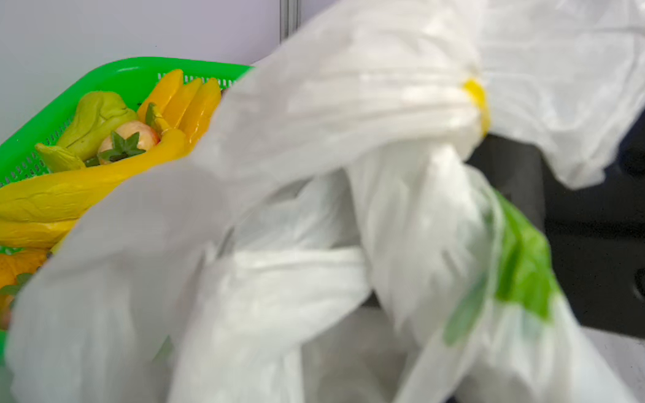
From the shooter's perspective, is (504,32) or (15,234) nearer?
(504,32)

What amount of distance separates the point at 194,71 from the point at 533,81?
1.645 feet

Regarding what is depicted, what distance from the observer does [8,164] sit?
1.185 feet

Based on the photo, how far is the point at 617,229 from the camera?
9.8cm

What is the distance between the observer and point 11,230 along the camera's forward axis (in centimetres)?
31.6

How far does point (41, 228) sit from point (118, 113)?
14.7 centimetres

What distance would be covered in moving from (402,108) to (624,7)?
0.051 meters

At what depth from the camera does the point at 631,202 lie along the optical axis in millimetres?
96

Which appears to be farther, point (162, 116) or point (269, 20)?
point (269, 20)

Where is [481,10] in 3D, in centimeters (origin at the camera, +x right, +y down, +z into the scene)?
(3.1, -3.5, 7.7)

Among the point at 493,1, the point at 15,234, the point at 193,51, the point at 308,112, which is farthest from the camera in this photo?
the point at 193,51

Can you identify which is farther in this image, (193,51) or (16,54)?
(193,51)

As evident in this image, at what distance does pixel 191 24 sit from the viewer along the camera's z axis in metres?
0.622

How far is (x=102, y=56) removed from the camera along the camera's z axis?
20.68 inches

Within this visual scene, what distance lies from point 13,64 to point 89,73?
77 mm

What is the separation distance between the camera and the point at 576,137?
0.073 metres

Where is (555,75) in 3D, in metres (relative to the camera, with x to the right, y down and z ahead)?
(0.043, -0.022, 0.075)

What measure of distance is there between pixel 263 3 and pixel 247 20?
0.161 ft

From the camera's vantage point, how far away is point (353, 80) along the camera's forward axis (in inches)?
2.33

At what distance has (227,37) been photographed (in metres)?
0.700

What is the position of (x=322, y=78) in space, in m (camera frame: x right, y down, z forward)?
(0.000, -0.017, 0.059)

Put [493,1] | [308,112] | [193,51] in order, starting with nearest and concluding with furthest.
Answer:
[308,112], [493,1], [193,51]

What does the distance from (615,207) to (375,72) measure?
0.073 m
